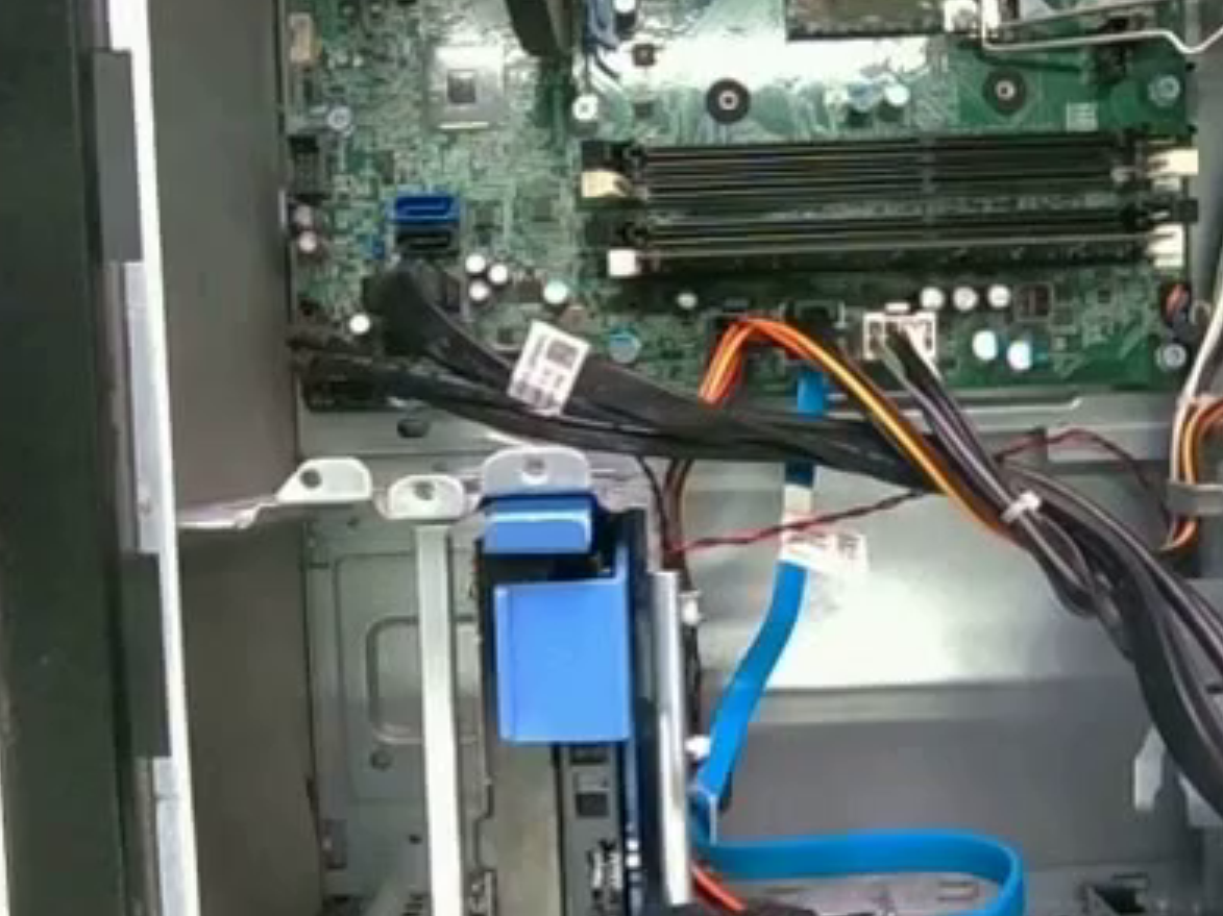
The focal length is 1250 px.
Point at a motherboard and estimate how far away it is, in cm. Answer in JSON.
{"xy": [642, 64], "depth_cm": 33.6}
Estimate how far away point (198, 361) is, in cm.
25.8
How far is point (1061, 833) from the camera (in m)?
0.364
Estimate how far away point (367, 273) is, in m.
0.339
